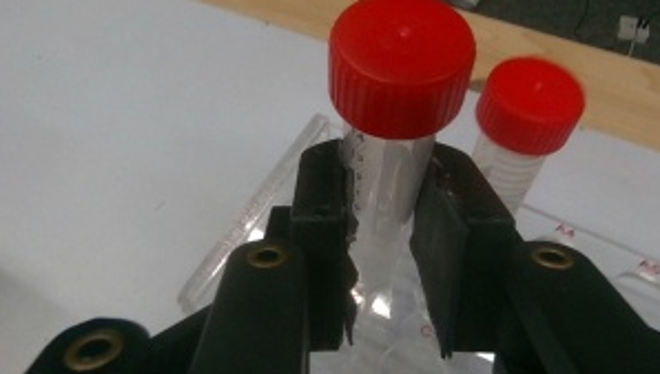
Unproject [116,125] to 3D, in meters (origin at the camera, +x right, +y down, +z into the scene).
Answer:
(-0.118, -0.035, 0.265)

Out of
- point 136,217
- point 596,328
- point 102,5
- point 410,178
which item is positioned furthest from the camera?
point 102,5

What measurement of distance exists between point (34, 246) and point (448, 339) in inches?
8.39

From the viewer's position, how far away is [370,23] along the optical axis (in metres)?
0.055

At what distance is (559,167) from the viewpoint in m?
0.245

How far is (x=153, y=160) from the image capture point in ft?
0.825

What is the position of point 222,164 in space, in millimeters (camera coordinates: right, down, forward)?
(-55, -12, 249)

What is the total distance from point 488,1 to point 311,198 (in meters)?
1.397

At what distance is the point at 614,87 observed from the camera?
0.991 ft

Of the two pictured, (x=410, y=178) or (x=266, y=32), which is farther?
(x=266, y=32)

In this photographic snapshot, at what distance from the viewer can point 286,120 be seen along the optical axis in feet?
0.870

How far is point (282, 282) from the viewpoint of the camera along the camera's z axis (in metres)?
0.067

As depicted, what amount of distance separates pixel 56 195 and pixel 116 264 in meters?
0.055

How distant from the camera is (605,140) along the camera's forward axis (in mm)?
254

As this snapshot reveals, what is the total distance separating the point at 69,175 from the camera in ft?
0.811

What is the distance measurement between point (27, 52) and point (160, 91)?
10.0 cm

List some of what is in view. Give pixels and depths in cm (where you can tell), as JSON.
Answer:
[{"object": "clear plastic rack", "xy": [630, 266]}, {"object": "red-capped tube", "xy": [401, 63], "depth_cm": 5.2}]

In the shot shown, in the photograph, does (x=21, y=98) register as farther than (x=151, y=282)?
Yes
